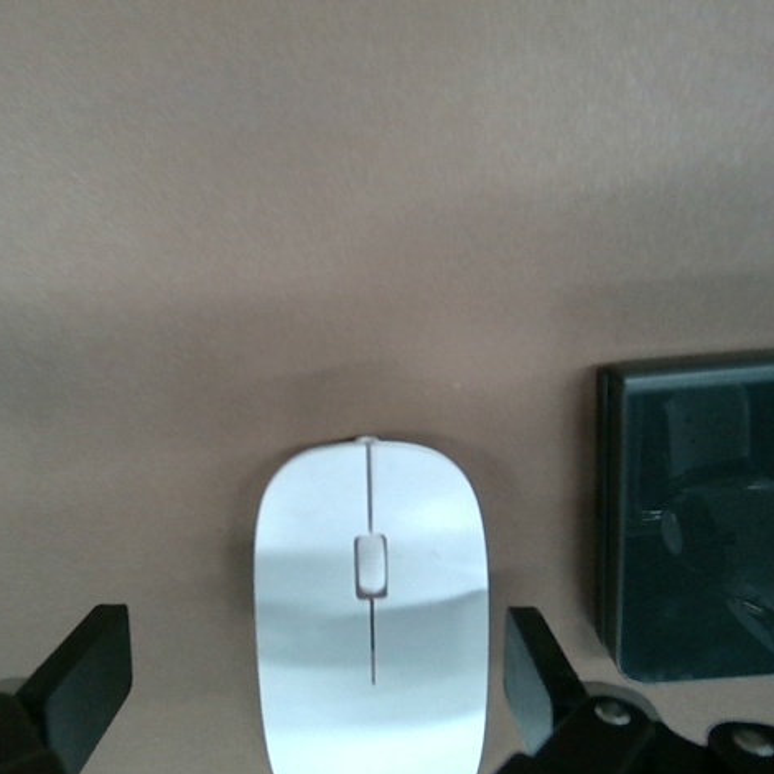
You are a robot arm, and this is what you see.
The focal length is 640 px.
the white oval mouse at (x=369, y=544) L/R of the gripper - Right
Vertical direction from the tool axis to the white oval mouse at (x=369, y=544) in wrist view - Up
